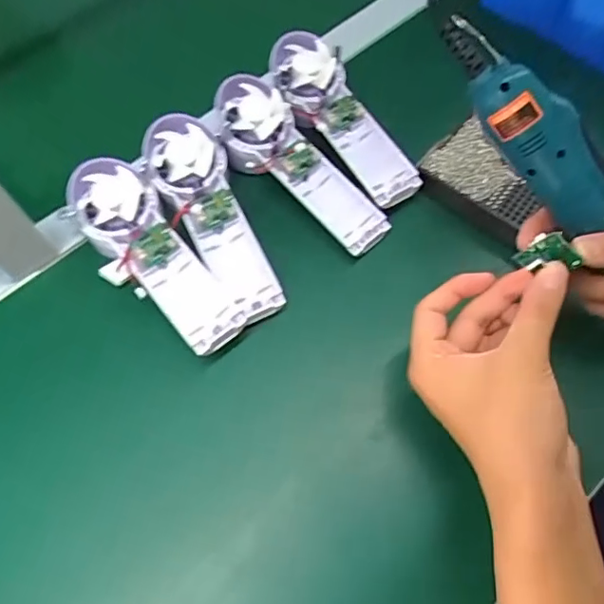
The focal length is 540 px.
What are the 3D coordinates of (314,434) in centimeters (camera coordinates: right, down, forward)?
(1.2, 12.3, 49.6)

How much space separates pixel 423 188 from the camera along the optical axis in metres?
0.433

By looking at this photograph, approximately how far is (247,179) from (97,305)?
0.158 m

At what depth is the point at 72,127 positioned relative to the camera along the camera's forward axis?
123.6 centimetres

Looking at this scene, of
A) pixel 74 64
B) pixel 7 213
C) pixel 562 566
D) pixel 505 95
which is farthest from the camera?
pixel 74 64

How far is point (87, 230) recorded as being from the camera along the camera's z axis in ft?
1.338

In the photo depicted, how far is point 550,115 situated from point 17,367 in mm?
427

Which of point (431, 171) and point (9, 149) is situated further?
point (9, 149)

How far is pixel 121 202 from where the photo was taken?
1.326 ft

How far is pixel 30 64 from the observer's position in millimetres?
1092

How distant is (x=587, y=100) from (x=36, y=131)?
3.898ft

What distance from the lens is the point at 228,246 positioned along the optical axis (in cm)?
42.6

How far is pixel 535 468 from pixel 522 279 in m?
0.108

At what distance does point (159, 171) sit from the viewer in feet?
1.385

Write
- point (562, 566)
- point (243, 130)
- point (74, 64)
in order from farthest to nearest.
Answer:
point (74, 64) > point (243, 130) > point (562, 566)

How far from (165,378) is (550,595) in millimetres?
315

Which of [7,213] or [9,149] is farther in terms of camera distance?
[9,149]

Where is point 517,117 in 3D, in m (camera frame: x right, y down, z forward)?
(0.123, -0.105, 0.305)

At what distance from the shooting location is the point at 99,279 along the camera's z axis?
420mm

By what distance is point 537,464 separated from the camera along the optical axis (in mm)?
274

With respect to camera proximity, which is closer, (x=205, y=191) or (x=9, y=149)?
(x=205, y=191)

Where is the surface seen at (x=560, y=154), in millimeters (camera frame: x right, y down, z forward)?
(152, -87, 314)

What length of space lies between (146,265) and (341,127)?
0.199 metres
